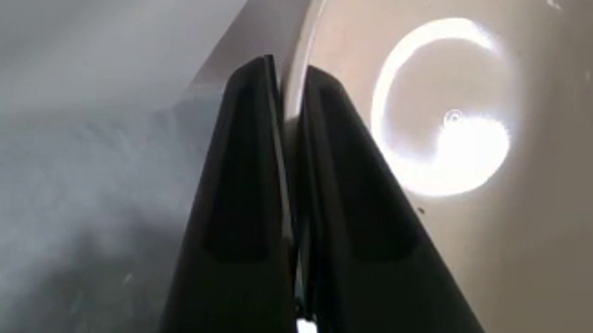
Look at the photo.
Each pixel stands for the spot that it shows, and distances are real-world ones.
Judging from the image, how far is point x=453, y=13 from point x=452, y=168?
1.7 in
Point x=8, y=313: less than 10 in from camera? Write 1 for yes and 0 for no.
0
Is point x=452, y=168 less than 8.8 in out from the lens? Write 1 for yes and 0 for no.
1
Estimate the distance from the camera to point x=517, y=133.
7.1 in
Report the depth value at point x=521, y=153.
7.1 in
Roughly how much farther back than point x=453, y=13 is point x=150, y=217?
23.9 in
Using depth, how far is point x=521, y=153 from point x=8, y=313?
26.8 in
